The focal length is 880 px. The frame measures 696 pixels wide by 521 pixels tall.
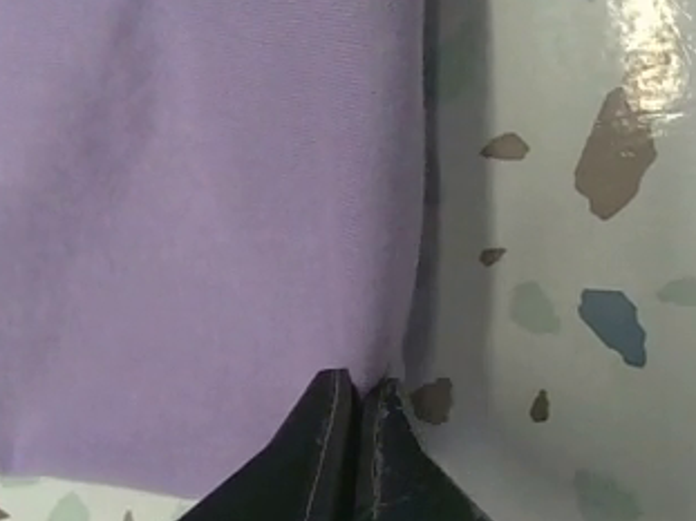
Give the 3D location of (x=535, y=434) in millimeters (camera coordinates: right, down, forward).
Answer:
(35, 33, 161)

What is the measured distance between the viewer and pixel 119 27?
0.600ft

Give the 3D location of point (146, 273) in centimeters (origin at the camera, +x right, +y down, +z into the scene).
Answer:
(-4.3, 0.3, 19.2)

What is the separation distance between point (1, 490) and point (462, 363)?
139 millimetres

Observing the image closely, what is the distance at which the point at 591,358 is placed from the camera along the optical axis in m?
0.15

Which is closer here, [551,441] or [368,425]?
[368,425]

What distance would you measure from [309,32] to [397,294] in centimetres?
5.1

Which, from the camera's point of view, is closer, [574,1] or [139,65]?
[574,1]

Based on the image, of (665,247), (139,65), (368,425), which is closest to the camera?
(368,425)

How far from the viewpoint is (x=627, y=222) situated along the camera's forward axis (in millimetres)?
147

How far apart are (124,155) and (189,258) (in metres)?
0.03

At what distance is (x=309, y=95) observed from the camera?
0.17 m

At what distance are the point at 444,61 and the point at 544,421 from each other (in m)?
0.07

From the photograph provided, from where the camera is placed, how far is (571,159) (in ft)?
0.49

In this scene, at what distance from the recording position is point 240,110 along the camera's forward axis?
0.17 metres

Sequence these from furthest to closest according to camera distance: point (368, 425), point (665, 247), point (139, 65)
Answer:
point (139, 65), point (665, 247), point (368, 425)

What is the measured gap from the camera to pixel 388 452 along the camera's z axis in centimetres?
10.5

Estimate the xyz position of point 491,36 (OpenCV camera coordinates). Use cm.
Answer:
(2.6, -4.0, 15.4)

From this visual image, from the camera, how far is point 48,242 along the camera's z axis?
0.20 m

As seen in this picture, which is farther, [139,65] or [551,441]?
[139,65]

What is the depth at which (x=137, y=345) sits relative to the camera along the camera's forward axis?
0.641ft

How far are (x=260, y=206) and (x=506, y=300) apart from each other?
0.05 m

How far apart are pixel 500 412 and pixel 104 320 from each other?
0.299 ft
